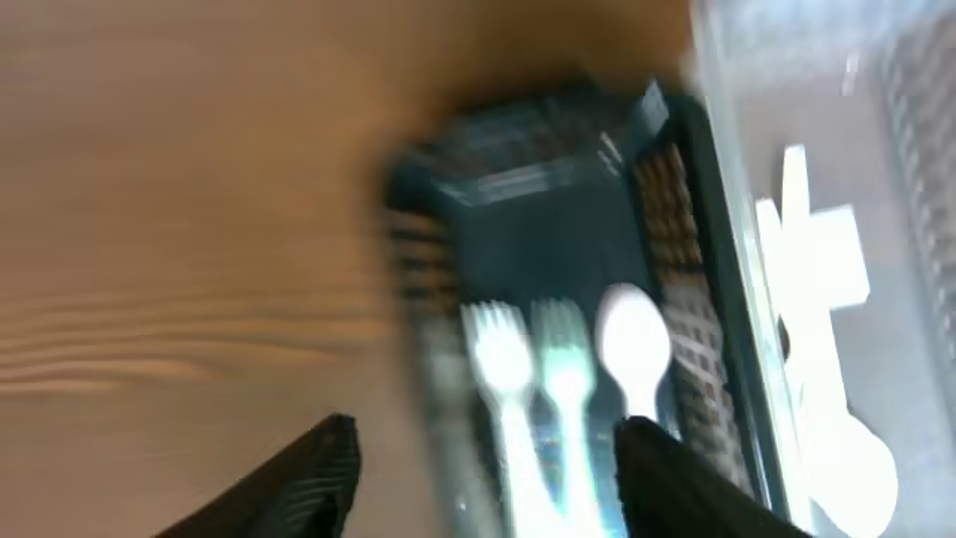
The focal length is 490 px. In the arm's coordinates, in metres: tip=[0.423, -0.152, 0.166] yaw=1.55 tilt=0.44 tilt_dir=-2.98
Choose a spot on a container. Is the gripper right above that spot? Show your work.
Container: at (447, 150)
Where the gripper would land: (506, 325)
Error right in the image ≈ -0.034 m
Error up in the image ≈ 0.095 m
Image right, in the arm's axes = (cos(yaw), sin(yaw)) = (cos(1.55), sin(1.55)) = (0.021, 1.000)
Image up, in the arm's axes = (-sin(yaw), cos(yaw)) = (-1.000, 0.021)
Move = error right · image right + error up · image up = -0.034 · (0.021, 1.000) + 0.095 · (-1.000, 0.021) = (-0.096, -0.032) m
New position = tip + move = (0.423, -0.152) + (-0.096, -0.032) = (0.327, -0.184) m
Distance to move = √((-0.096)² + (-0.032)²) = 0.101 m
Lined up (within 0.02 m)? 0.101 ≥ 0.02, so no
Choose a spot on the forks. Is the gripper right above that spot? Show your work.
Forks: at (501, 359)
Where the gripper would land: (506, 325)
Error right in the image ≈ -0.003 m
Error up in the image ≈ -0.019 m
Image right, in the arm's axes = (cos(yaw), sin(yaw)) = (cos(1.55), sin(1.55)) = (0.021, 1.000)
Image up, in the arm's axes = (-sin(yaw), cos(yaw)) = (-1.000, 0.021)
Move = error right · image right + error up · image up = -0.003 · (0.021, 1.000) + (-0.019) · (-1.000, 0.021) = (0.019, -0.003) m
New position = tip + move = (0.423, -0.152) + (0.019, -0.003) = (0.442, -0.155) m
Distance to move = √(0.019² + (-0.003)²) = 0.019 m
Lined up (within 0.02 m)? 0.019 < 0.02, so yes
